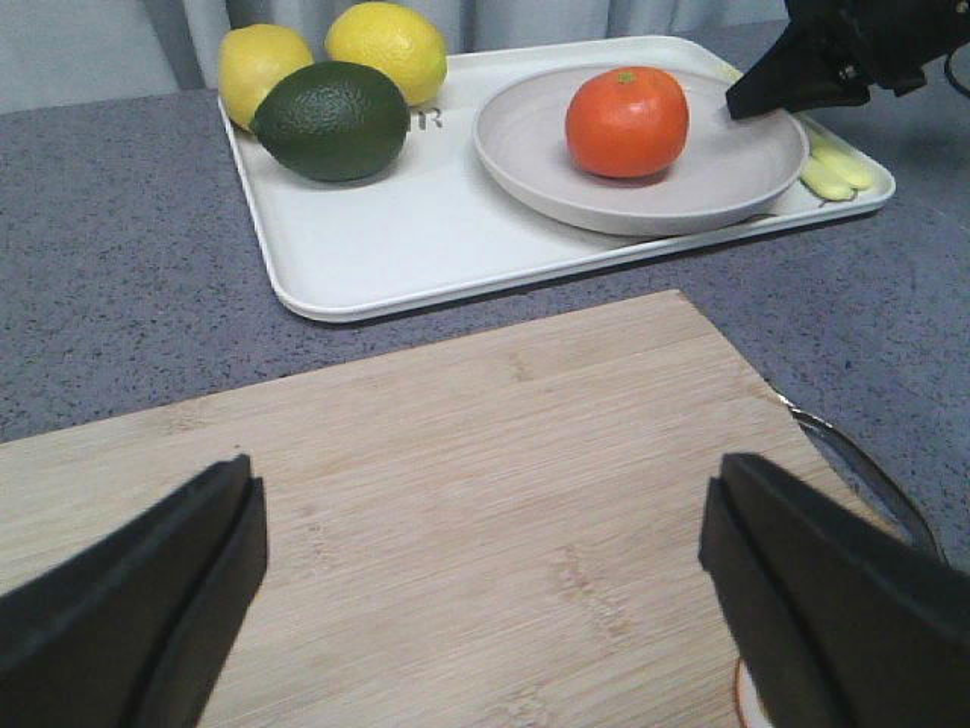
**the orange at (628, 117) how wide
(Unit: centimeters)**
Approx. 6.9 cm.

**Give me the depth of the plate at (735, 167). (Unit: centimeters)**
Approx. 47.8 cm.

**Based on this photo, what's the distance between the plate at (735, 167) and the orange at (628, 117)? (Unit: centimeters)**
Approx. 10.3 cm.

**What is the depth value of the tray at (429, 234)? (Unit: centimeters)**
Approx. 40.6 cm.

